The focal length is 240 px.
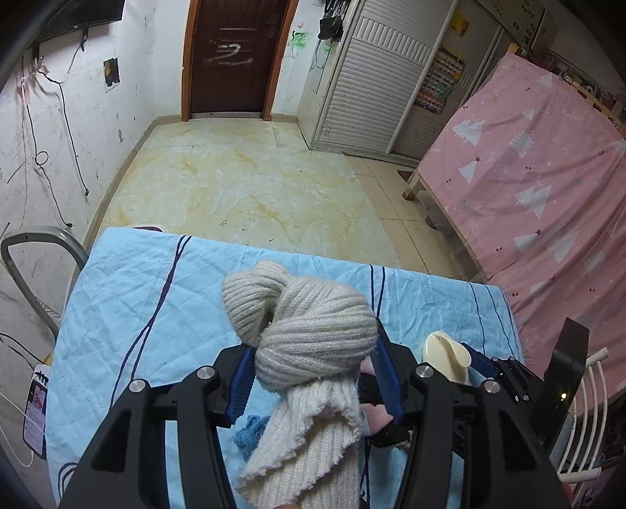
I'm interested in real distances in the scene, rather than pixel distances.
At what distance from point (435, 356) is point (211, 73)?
2.490m

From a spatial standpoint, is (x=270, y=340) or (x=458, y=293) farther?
(x=458, y=293)

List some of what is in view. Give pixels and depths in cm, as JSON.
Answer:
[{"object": "knotted cream knit", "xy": [313, 349], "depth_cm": 7.7}, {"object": "blue scrap", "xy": [250, 431], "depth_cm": 11.9}]

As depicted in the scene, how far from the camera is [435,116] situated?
5.916 ft

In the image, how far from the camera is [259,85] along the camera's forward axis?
184.5 cm

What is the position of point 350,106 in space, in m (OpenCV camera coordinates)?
(0.289, -1.163, 1.616)

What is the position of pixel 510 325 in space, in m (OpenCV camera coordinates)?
(0.305, 0.105, 0.266)

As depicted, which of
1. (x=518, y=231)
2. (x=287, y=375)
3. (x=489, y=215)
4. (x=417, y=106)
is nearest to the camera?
(x=287, y=375)

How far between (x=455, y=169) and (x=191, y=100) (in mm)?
2324

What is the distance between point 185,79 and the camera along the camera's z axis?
59.12 inches

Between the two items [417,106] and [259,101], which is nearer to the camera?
[417,106]

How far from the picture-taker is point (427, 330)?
0.230 metres

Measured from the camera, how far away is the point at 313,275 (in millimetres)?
236

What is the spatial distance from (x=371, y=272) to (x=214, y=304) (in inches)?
6.50

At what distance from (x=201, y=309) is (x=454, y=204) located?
1566 millimetres

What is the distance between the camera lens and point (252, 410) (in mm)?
149

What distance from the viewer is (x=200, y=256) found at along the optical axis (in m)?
0.216

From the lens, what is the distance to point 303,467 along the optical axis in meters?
0.061
